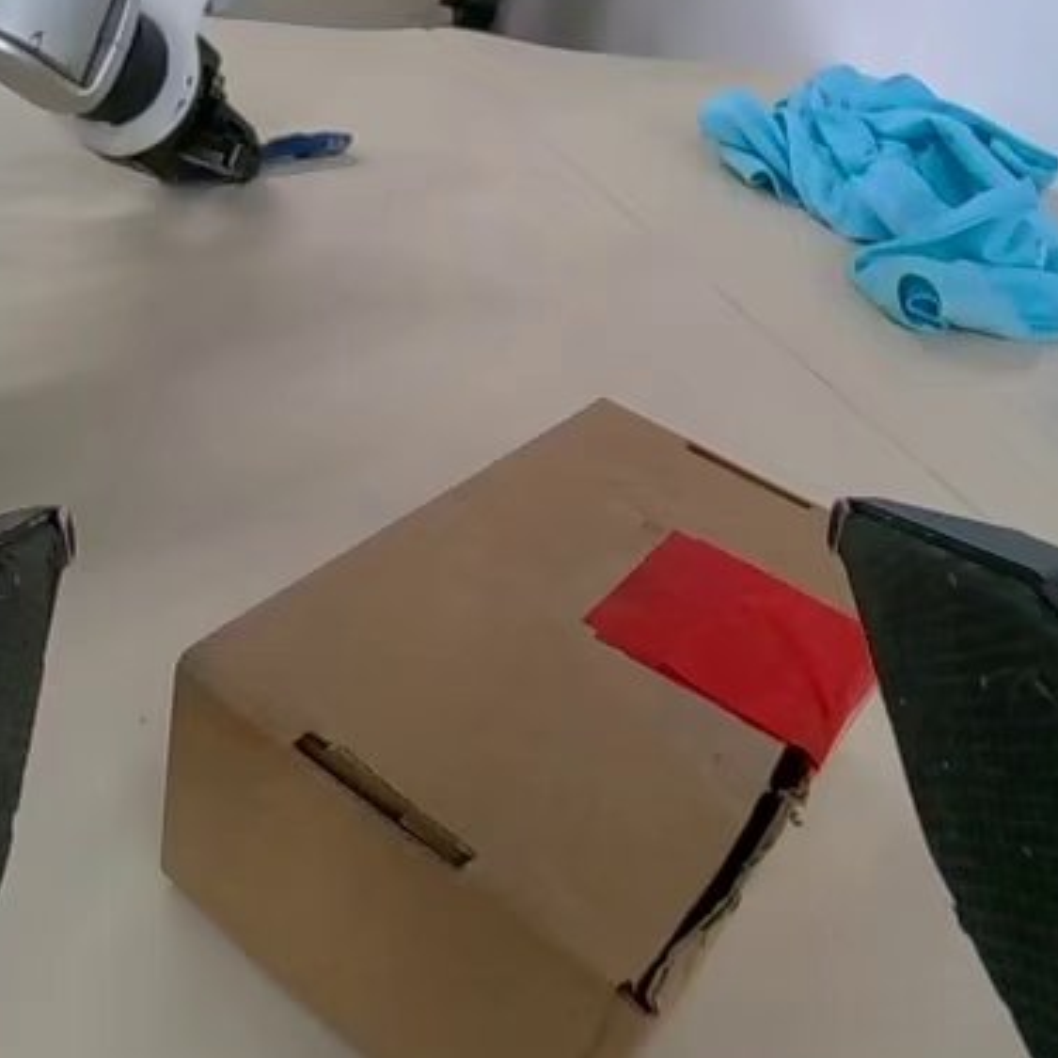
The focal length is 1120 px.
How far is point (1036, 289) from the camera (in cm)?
54.3
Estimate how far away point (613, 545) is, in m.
0.242
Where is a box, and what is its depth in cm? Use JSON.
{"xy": [472, 828], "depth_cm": 17.2}
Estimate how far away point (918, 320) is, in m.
0.525
